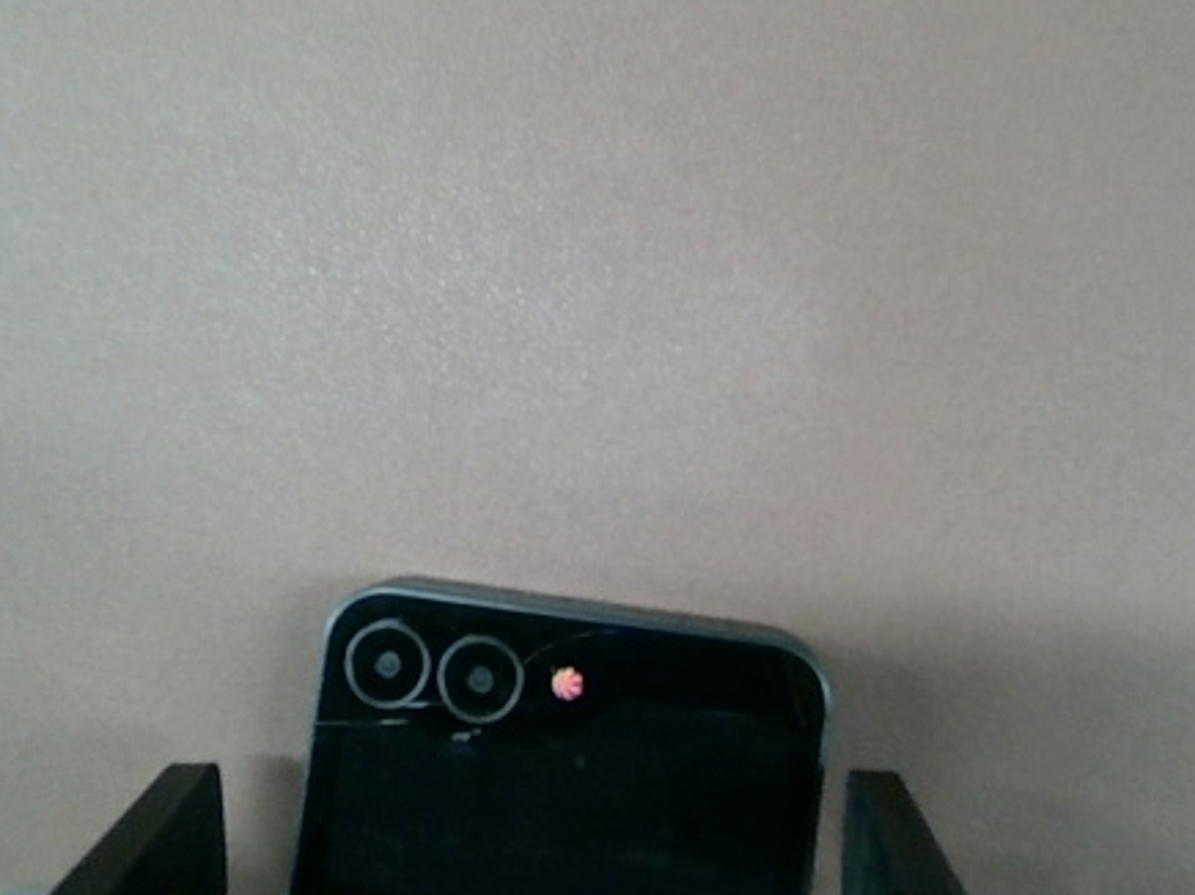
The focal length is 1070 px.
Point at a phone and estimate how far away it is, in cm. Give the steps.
Position in the image: (556, 846)
Edge pixels: (302, 816), (809, 881)
Size in pixels = sqrt((809 - 302)^2 + (881 - 816)^2) = 511 px
Actual size ≈ 7.3 cm
Depth = focal length * actual size / size in pixels = 1070 * 7.3 / 511 = 15.3 cm
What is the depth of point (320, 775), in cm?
15.2
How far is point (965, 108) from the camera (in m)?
0.166
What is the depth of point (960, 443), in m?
0.162
